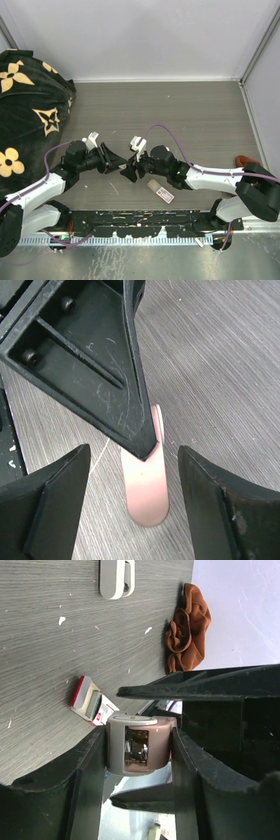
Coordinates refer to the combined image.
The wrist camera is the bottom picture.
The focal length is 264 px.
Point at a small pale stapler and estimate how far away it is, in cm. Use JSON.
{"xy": [137, 764], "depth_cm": 12.6}
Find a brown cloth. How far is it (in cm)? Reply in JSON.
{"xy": [188, 626], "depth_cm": 57.1}
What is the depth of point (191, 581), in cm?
69.6
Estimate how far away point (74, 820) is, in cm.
7.5
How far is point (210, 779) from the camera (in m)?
0.074
